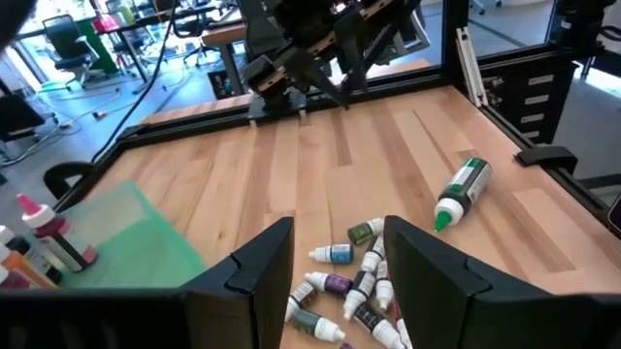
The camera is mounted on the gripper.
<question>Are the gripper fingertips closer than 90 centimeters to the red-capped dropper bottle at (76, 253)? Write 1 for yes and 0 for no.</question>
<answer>1</answer>
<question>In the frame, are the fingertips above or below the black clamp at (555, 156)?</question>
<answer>below</answer>
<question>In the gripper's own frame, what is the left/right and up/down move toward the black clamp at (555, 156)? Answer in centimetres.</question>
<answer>29.5 to the right, then 5.4 down</answer>
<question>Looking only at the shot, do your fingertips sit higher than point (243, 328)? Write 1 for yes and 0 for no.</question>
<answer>1</answer>
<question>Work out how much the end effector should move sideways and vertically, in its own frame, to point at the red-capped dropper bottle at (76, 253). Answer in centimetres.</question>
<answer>31.5 to the left, then 17.3 down</answer>
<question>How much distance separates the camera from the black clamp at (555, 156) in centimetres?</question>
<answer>39.2</answer>
